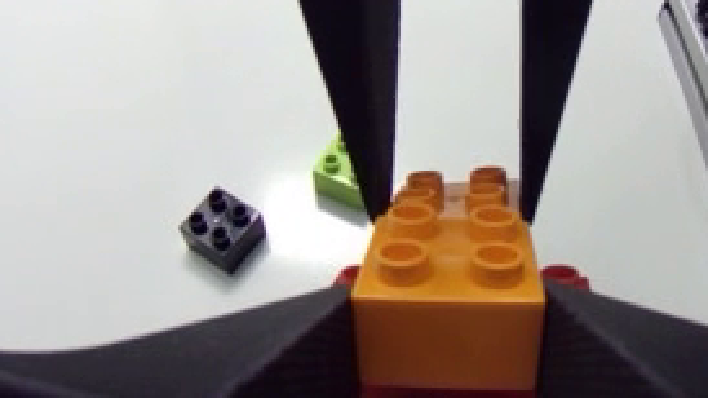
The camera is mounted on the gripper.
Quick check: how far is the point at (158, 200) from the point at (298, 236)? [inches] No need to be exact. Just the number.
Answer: 3
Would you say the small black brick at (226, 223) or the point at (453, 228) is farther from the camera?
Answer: small black brick at (226, 223)
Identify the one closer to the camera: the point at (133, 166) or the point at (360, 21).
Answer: point at (360, 21)
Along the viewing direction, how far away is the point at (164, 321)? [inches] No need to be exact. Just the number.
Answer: 11
